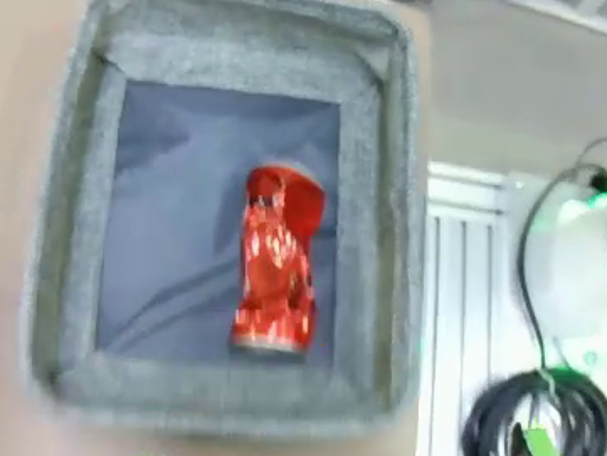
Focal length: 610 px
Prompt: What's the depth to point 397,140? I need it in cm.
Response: 39.5 cm

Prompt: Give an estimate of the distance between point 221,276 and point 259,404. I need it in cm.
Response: 9.0 cm

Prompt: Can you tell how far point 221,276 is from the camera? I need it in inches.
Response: 16.1 in

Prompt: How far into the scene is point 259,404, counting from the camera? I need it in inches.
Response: 15.0 in

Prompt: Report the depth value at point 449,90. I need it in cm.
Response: 152.7 cm

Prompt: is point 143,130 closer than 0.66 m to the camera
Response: yes

